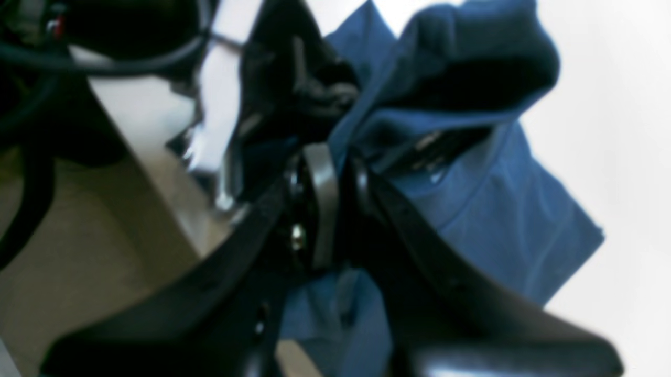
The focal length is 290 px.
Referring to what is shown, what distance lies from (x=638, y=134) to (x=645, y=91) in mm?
35

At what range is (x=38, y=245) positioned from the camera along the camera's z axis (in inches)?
34.23

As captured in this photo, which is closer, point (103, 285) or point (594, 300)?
point (594, 300)

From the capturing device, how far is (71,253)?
877 mm

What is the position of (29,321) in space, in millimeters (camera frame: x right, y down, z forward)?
(-941, 408, 861)

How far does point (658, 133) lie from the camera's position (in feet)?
0.709

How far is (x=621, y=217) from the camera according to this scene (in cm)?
21.1

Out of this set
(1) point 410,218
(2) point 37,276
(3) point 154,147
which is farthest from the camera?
(2) point 37,276

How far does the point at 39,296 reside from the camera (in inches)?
34.05

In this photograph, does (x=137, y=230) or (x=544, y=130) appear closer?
(x=544, y=130)

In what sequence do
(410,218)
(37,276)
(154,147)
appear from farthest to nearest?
(37,276)
(154,147)
(410,218)

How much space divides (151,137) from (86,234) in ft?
3.175

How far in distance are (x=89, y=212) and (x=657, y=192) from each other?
121.9cm

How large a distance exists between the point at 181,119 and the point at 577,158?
0.930 feet

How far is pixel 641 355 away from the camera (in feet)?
0.683

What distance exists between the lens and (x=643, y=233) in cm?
21.1

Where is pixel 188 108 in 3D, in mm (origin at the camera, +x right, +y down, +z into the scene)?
(-99, -54, 192)

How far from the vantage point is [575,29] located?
8.51 inches

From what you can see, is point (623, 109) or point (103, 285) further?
point (103, 285)

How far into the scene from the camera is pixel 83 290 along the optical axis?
2.870ft

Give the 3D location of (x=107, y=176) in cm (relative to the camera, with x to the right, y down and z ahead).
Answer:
(-72.0, -3.8, 89.7)

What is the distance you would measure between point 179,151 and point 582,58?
30.0 cm
